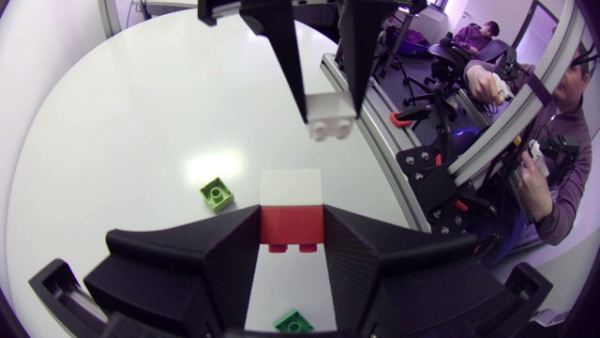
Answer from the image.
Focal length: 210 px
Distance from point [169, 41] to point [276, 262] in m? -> 0.596 metres
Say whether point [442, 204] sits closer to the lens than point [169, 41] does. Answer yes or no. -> Yes
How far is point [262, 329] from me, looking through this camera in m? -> 0.177 metres
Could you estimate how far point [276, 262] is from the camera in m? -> 0.226 metres
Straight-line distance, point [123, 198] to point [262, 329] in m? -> 0.251 metres
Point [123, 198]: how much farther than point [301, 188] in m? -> 0.119 metres
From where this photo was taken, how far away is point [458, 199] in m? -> 0.241 metres
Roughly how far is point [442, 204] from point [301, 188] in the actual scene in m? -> 0.235 metres
